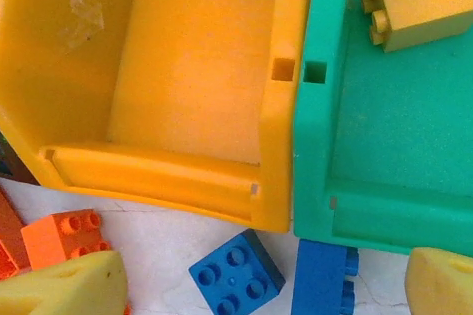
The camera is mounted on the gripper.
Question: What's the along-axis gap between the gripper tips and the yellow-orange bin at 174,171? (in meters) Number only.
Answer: 0.065

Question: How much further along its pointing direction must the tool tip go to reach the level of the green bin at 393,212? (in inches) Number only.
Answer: 1.7

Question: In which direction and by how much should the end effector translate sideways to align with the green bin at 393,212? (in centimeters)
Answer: 4.6 to the right

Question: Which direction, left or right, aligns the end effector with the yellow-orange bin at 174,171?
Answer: left

